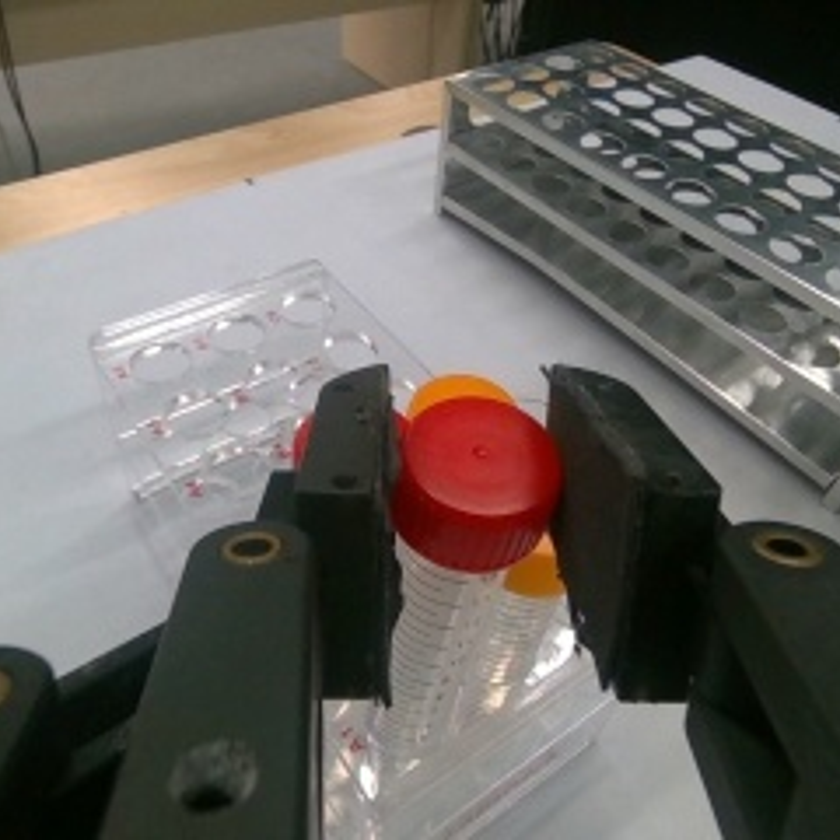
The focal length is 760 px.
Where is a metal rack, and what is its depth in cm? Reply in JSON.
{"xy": [743, 250], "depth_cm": 26.8}
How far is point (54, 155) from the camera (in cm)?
184.9
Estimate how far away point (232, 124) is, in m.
2.016
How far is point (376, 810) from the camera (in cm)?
13.4
